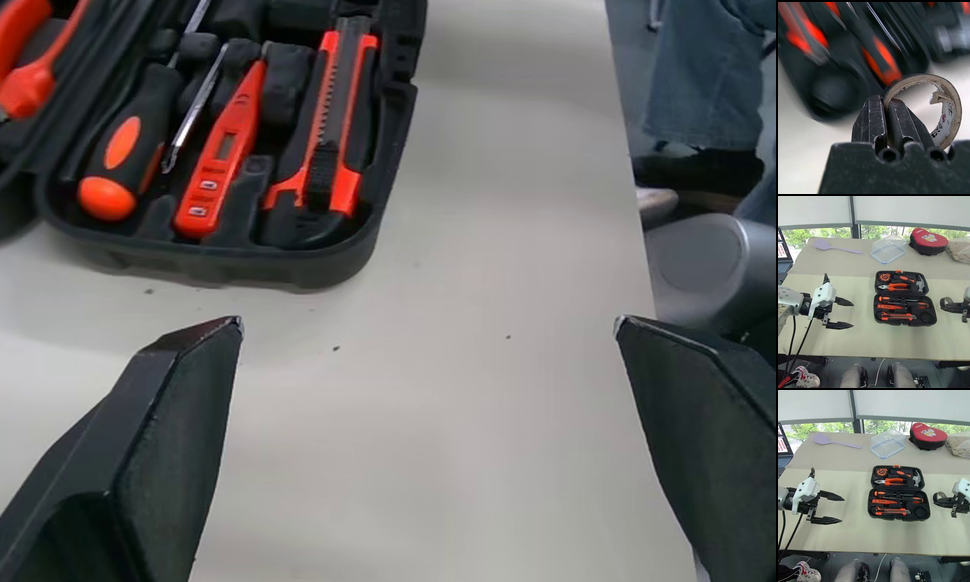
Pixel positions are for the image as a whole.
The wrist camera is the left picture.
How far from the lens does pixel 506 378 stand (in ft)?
0.685

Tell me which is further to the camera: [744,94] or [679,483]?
[744,94]

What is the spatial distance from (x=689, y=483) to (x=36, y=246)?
0.794ft

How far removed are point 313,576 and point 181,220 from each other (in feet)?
0.453

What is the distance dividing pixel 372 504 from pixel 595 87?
0.246 m

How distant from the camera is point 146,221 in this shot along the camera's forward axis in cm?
21.7

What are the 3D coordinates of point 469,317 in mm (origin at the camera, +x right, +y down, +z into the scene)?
(32, 10, 223)

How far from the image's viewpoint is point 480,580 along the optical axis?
0.172m

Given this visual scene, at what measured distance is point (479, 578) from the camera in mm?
172

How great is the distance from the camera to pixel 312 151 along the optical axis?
24.2 cm

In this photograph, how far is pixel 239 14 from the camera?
283 mm

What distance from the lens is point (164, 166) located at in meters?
0.239

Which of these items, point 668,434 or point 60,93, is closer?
point 668,434

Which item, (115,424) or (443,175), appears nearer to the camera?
(115,424)

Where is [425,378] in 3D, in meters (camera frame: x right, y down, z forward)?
(0.013, 0.032, 0.207)

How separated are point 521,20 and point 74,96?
244mm

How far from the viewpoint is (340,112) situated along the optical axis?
0.256 metres

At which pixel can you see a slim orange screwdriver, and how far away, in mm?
(222, 158), 238 mm
